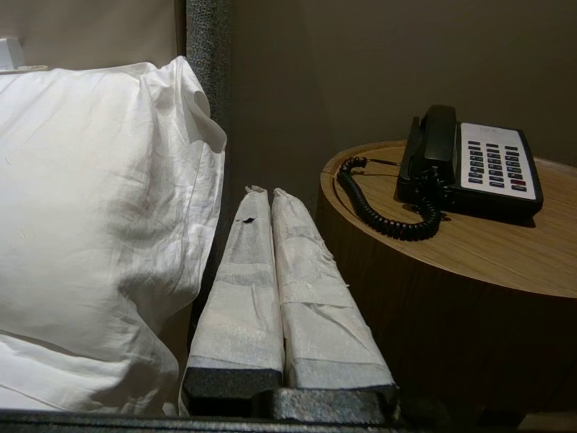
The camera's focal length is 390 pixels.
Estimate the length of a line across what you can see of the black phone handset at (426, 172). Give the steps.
Actual span ≈ 25.7 cm
Edge pixels: (343, 189), (530, 151)
Span in the image = sqrt((530 - 343)^2 + (189 - 151)^2) = 191 px
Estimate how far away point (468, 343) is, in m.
0.38
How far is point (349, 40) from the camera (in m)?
0.70
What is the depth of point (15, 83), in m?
0.47
